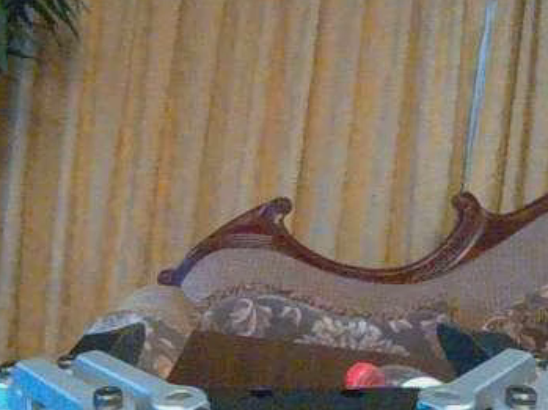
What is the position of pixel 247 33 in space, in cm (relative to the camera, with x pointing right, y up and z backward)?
(-10.1, 64.7, -231.8)

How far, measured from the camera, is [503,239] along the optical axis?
1.868 meters

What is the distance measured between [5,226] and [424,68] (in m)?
1.706

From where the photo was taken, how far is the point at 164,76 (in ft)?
7.652

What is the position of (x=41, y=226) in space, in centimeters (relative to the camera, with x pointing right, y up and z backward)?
(-89.7, -8.5, -236.5)

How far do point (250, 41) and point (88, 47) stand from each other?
61.7cm

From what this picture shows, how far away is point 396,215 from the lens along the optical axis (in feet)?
7.800

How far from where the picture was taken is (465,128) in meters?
2.339

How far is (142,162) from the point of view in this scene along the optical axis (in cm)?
236.6

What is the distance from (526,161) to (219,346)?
6.631 ft

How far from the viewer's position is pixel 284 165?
7.725 ft

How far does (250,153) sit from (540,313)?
1.175 m

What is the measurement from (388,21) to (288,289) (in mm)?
1181

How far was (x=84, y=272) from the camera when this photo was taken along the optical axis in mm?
2397

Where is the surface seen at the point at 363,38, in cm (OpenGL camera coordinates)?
(33.7, 62.8, -232.2)

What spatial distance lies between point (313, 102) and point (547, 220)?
931mm

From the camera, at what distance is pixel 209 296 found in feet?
5.344

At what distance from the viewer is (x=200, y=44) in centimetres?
232.3
